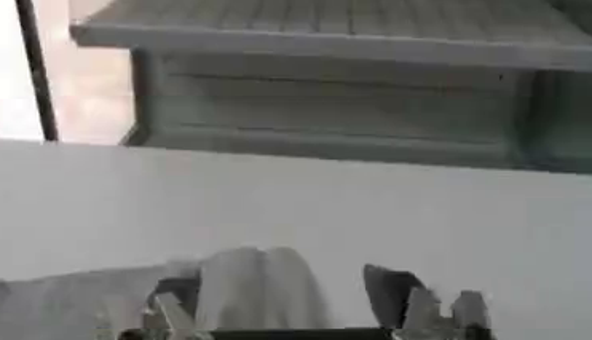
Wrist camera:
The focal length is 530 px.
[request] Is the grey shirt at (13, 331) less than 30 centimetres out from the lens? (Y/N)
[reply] Y
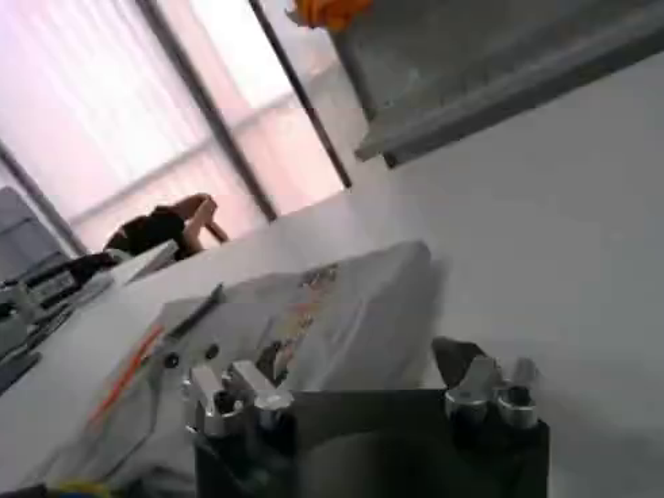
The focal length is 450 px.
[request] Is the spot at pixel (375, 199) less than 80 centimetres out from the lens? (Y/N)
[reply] Y
